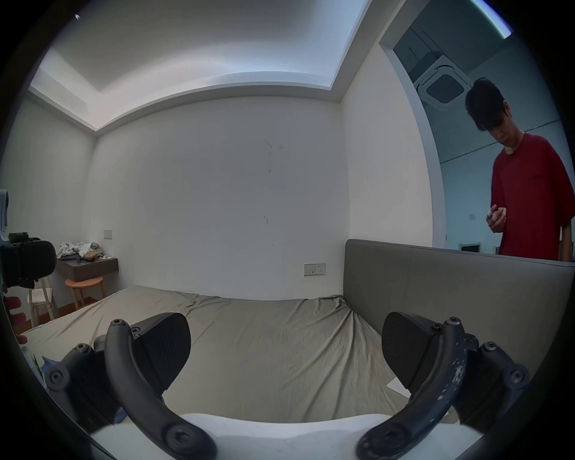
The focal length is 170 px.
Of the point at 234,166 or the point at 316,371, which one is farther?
the point at 234,166

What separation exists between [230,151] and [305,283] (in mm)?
1251

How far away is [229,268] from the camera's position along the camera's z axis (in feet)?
4.18

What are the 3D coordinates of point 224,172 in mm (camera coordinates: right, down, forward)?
(-518, -471, 1276)

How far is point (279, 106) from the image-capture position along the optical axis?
4.280 feet

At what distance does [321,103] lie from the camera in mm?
1329

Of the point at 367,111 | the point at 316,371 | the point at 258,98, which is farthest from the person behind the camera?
the point at 258,98

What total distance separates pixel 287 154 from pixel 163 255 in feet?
4.55

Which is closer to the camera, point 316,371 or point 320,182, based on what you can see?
point 316,371

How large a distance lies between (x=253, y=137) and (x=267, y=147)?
16.6 cm

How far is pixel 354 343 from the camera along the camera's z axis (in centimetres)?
69.2

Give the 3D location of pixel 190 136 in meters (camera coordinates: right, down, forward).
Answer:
(-0.892, -0.867, 1.249)

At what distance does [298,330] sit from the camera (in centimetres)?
85.9

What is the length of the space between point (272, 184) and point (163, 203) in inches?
38.92

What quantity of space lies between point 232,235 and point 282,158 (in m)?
0.74

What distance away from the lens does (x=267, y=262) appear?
129.6cm

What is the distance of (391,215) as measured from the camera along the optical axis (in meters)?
0.81

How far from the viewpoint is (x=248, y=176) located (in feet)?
4.23

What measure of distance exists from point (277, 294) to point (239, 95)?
1849mm

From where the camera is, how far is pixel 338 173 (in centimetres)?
133.7

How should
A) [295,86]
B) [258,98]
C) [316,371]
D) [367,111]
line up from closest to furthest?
[316,371], [367,111], [295,86], [258,98]

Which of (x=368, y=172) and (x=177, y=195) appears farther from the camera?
(x=177, y=195)

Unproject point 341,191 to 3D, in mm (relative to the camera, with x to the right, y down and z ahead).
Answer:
(443, -321, 1338)
